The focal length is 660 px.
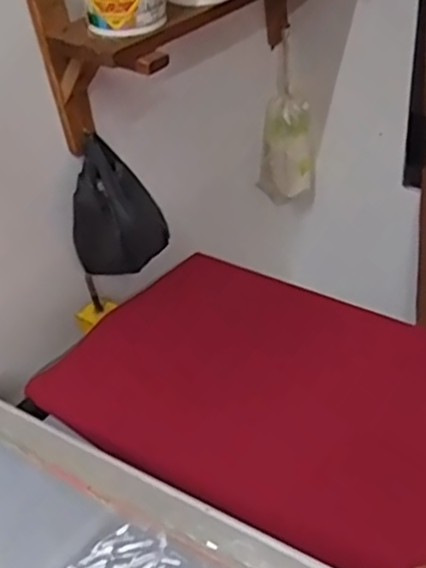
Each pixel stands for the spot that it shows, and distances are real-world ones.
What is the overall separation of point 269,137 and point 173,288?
0.53 m

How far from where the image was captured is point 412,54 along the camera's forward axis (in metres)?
1.20

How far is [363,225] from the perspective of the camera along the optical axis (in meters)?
1.53

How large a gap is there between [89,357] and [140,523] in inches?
13.52

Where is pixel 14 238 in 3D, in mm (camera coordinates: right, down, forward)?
(-347, -79, 1171)

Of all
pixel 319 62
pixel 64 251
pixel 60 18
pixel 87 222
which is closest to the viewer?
pixel 60 18

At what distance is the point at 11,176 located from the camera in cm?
113.8

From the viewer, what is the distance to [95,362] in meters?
1.02

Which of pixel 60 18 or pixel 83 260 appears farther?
pixel 83 260

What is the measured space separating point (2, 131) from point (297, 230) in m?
0.76

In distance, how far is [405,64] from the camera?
1.20m

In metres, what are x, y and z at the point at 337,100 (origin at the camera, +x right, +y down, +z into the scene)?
(0.260, -0.381, 1.380)

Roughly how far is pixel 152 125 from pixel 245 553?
109.3 cm

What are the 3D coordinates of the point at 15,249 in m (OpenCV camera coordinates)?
(-0.346, -0.059, 1.173)

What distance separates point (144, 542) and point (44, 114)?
0.72m

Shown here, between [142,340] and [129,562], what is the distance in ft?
1.37

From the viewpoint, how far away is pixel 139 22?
0.86 metres

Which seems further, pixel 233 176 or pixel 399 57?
pixel 233 176

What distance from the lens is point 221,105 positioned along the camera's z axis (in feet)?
4.83

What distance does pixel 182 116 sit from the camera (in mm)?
1494

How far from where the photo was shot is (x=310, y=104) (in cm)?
141.2

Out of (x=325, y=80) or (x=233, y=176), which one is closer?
(x=325, y=80)

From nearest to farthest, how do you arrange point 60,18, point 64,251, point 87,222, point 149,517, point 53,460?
1. point 149,517
2. point 53,460
3. point 60,18
4. point 87,222
5. point 64,251
